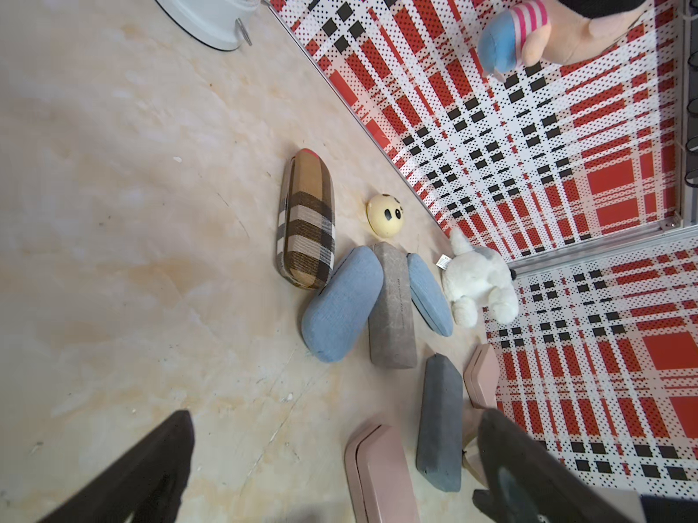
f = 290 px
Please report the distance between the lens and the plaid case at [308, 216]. 30.0 cm
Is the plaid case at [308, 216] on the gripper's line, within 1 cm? No
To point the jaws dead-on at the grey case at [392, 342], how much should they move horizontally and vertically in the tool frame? 7.3 cm to the right, then 16.4 cm down
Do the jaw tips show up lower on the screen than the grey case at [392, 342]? Yes
